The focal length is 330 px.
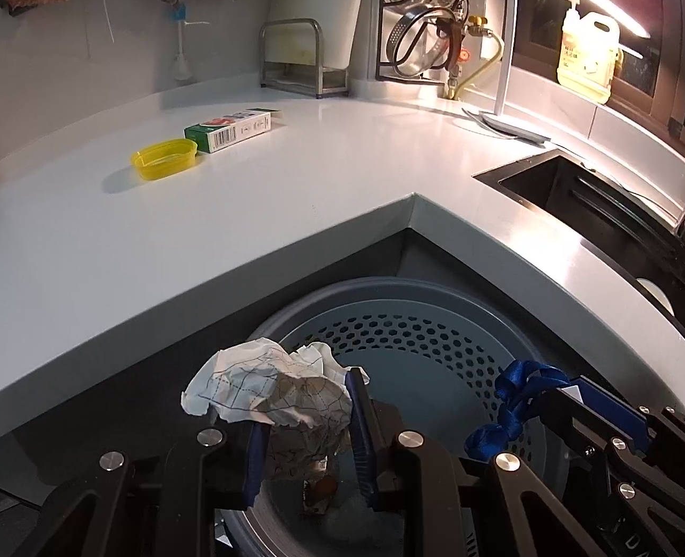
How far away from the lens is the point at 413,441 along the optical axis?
76mm

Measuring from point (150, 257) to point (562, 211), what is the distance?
0.708m

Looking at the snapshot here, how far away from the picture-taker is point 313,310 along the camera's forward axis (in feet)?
0.867

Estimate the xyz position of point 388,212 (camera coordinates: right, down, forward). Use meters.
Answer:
(0.039, -0.055, 0.266)

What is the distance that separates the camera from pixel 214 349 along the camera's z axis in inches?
8.85

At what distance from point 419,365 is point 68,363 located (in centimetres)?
32.0

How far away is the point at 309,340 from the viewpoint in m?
0.286

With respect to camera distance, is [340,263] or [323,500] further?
[323,500]

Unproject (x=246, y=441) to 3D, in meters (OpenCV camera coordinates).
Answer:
(-0.024, 0.042, 0.074)

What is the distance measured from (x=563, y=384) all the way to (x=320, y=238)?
17.9 cm

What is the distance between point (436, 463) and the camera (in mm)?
67

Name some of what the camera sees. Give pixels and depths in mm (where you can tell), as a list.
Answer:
- yellow lid (164,158)
- desk lamp (510,125): 500 mm
- steel rack (318,61): 508 mm
- green-and-white carton (230,129): 332 mm
- crumpled paper wad (277,391): 90 mm
- white counter (150,257): 190 mm

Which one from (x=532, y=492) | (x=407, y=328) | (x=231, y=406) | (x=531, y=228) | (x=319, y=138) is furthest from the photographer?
(x=319, y=138)

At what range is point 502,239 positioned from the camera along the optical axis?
238 mm

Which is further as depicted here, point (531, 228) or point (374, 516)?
point (374, 516)

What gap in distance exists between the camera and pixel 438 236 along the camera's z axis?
28.2cm

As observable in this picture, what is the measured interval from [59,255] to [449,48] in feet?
2.215

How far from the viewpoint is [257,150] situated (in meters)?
0.335
